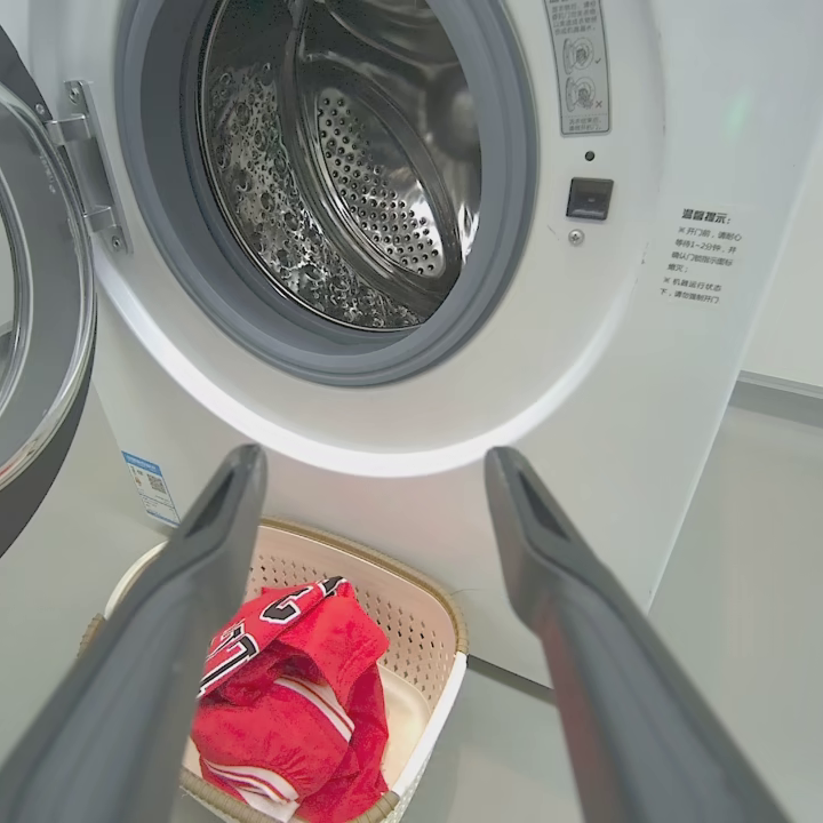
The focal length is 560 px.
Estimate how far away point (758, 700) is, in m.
0.513
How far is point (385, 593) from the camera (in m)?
0.507
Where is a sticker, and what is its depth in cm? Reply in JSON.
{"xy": [706, 241], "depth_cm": 26.1}
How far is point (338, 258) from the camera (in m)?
0.739
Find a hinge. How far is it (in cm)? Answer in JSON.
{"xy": [77, 129], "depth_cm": 42.7}
